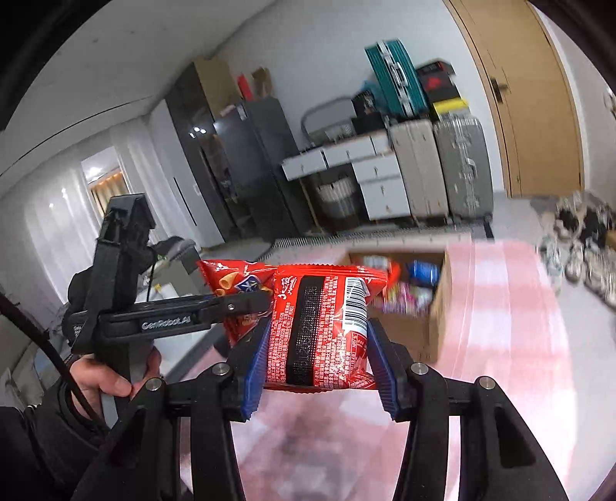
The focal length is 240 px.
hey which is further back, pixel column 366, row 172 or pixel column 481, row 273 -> Pixel column 366, row 172, by depth.
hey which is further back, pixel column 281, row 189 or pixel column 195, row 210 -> Pixel column 195, row 210, by depth.
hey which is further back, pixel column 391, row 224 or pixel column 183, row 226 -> Pixel column 183, row 226, by depth.
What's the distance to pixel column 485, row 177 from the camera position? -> 1.19 metres or so.
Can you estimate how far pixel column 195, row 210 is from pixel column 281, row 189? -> ~1.64 metres
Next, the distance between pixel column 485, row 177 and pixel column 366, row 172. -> I get 0.87 metres.
